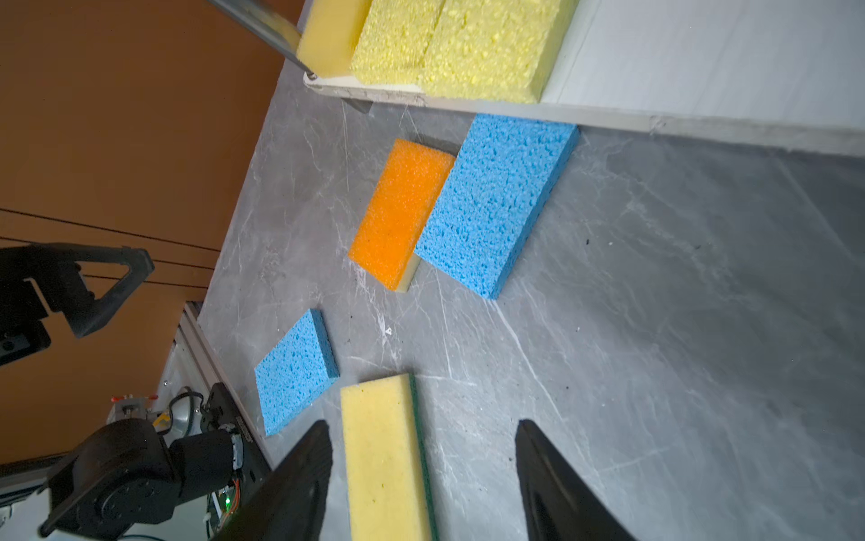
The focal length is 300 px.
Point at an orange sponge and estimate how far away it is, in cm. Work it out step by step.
Position in the image: (416, 171)
Opposite edges: (375, 277), (428, 148)
Span in pixels = sqrt((428 - 375)^2 + (277 - 148)^2) = 139 px
Physical span: about 11.3 cm
Distance = focal length * physical span / span in pixels = 300 * 11.3 / 139 = 24.4 cm
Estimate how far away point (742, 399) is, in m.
0.143
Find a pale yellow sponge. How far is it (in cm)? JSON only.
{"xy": [401, 21], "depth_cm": 20.6}
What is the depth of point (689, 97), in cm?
11.8
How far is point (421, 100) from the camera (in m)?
0.216
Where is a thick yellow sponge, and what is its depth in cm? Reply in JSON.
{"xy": [497, 40], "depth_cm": 15.8}
